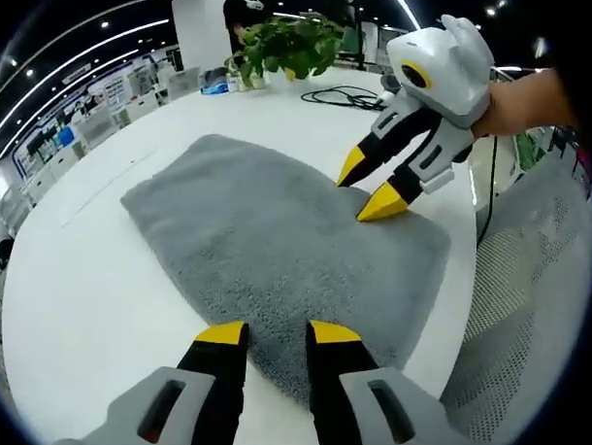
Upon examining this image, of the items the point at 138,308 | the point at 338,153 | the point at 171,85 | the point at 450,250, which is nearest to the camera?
the point at 138,308

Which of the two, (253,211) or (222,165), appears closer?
(253,211)

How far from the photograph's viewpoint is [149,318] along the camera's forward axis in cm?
13.2

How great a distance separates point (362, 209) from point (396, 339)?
0.117 meters

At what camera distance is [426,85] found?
0.098m

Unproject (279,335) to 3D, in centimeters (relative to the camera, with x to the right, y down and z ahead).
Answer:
(-1.0, 7.1, 11.6)

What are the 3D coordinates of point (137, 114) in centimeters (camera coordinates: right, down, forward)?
(-183.2, -130.8, 162.7)

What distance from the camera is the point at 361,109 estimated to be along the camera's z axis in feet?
1.515

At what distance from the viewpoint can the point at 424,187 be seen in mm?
140

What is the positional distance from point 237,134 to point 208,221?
0.248 m

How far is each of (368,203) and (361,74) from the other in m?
1.379

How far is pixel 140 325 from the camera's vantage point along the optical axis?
126 millimetres

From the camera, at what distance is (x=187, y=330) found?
12.9 centimetres

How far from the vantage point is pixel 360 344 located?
0.077m

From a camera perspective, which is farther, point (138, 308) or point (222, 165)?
point (222, 165)

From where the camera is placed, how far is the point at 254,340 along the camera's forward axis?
0.115 m

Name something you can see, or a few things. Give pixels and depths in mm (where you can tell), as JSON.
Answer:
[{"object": "green plant", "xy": [287, 48]}, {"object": "gray towel", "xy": [273, 256], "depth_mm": 152}, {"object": "round white tabletop", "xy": [88, 285]}, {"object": "black cable", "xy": [345, 95]}]

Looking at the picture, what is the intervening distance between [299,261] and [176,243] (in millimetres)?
110
